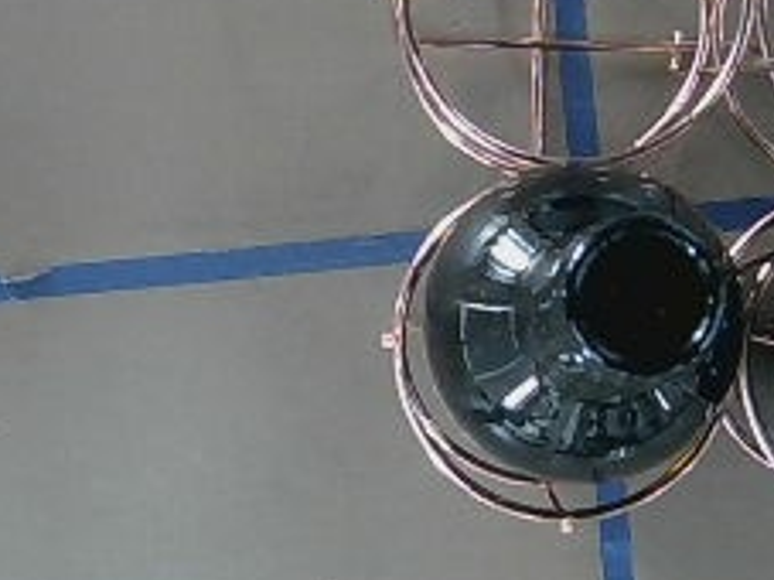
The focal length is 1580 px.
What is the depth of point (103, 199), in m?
0.50
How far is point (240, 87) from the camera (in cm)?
49.9
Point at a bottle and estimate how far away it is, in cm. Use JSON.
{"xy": [581, 298], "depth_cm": 25.0}
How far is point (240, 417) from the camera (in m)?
0.51
